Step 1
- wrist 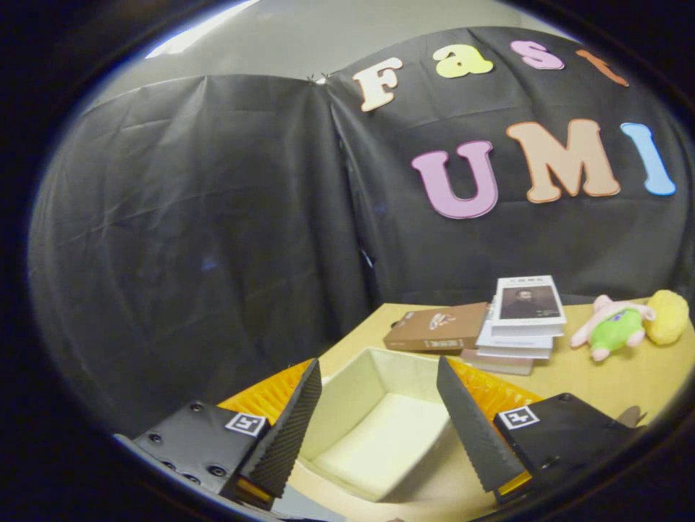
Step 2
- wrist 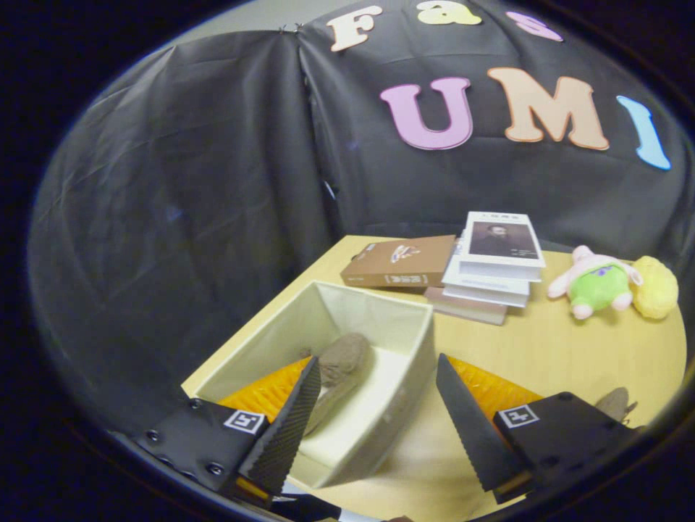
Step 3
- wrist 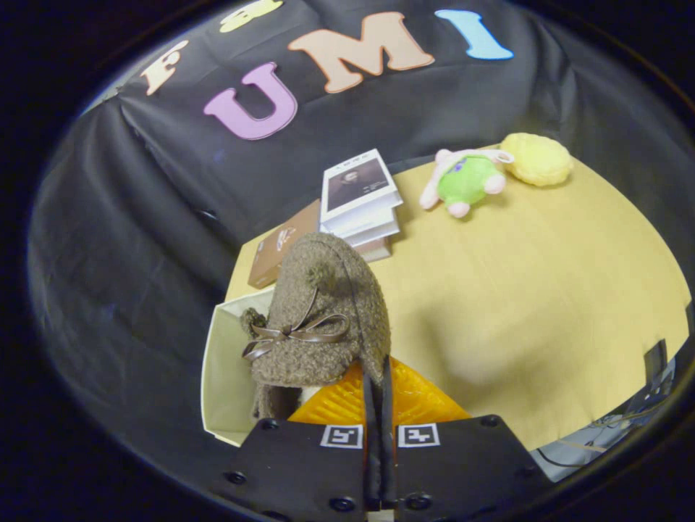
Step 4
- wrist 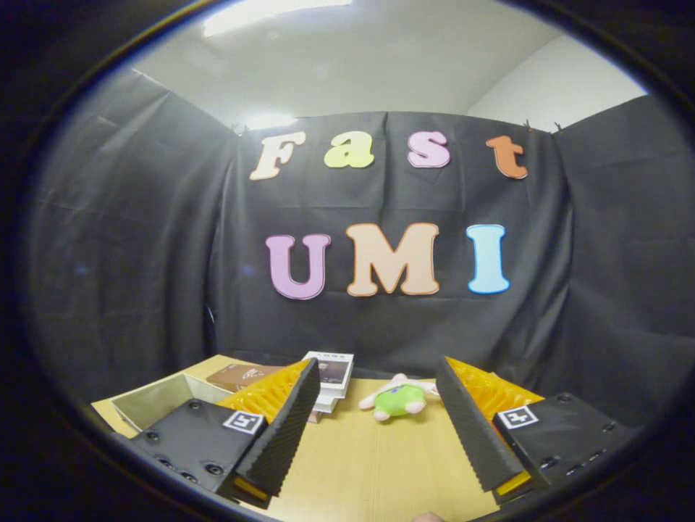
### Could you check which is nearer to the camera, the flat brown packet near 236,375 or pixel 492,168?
flat brown packet near 236,375

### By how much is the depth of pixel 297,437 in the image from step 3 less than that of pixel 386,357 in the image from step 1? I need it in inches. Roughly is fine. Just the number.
12

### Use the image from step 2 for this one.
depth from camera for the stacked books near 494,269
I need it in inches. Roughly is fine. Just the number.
15

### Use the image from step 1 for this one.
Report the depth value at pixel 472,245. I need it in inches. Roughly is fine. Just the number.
32

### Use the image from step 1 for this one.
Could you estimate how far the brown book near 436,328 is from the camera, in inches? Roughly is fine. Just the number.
22

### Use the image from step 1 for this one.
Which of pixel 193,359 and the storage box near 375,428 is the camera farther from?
pixel 193,359

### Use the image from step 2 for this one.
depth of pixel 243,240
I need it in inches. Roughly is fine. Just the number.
30

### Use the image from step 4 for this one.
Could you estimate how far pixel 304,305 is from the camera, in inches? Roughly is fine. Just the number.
40

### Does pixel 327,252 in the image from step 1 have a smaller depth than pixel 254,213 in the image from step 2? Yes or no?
No

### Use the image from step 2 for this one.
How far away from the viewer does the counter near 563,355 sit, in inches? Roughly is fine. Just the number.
10

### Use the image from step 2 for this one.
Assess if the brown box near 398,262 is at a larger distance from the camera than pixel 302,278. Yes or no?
No

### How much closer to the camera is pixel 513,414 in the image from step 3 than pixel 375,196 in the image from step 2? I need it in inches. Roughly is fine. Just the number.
30

